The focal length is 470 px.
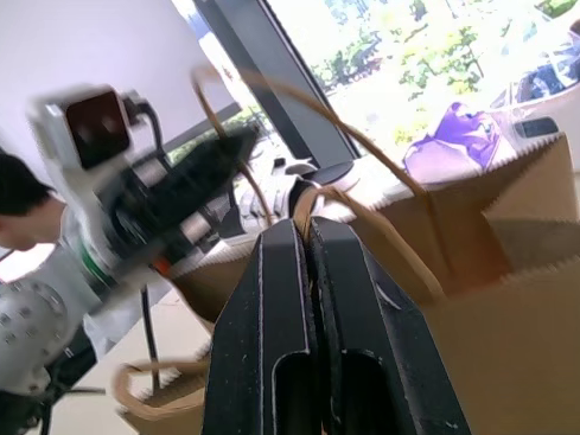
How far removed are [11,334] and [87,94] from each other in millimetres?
143

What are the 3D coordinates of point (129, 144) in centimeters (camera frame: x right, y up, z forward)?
(-8.8, 4.1, 25.2)

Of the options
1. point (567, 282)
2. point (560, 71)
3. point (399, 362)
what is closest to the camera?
point (399, 362)

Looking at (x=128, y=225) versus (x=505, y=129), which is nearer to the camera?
(x=128, y=225)

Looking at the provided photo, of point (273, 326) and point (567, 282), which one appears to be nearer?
point (273, 326)

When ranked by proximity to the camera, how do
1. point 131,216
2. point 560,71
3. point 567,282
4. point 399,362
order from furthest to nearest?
point 560,71 → point 131,216 → point 567,282 → point 399,362

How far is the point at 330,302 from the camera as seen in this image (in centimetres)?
7.0

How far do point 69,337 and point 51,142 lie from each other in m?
0.12

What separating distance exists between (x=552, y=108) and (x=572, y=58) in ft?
0.23

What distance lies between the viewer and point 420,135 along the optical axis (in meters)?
0.61

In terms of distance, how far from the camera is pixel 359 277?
0.240 feet

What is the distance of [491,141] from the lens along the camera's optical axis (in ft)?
1.94

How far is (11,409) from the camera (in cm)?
26.2

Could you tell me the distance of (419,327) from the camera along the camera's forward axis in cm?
6.8

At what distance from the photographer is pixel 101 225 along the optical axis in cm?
24.5

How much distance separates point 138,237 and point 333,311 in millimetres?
193

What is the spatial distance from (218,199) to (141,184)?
4.2 centimetres

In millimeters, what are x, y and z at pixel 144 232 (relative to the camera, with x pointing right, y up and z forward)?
(-75, -8, 239)

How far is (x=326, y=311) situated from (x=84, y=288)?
249 millimetres

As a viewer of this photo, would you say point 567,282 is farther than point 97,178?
No

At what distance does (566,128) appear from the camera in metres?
0.44

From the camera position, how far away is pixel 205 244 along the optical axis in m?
0.26

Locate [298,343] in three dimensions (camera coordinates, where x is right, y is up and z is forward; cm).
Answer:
(0.1, -1.7, 6.5)
